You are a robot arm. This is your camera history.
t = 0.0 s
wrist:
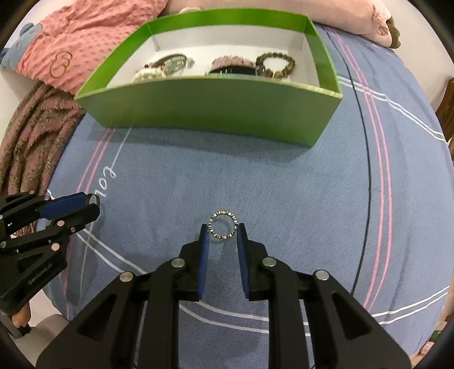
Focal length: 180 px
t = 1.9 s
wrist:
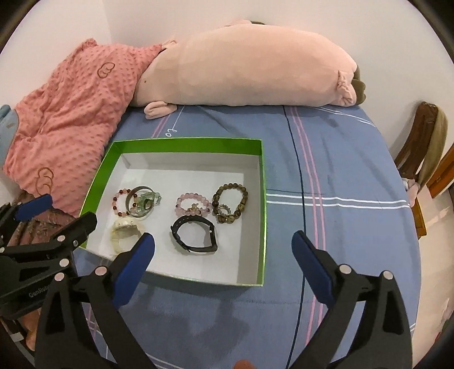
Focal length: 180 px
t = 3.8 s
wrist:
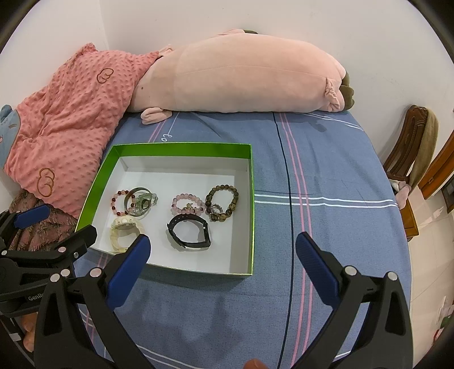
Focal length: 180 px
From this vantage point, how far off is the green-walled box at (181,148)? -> About 30.5 centimeters
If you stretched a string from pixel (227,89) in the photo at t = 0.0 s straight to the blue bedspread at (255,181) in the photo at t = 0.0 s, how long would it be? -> About 8.3 centimeters
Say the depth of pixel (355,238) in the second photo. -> About 23.4 centimeters
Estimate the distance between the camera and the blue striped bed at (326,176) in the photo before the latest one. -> About 30.6 centimeters
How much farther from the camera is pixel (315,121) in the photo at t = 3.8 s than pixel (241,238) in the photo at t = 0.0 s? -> 35.0 centimeters
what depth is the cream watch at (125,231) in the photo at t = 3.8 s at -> About 27.5 centimeters
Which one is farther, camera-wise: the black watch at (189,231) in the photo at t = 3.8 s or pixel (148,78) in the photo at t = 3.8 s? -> Pixel (148,78) in the photo at t = 3.8 s
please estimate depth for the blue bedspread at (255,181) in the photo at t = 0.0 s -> About 15.5 centimeters
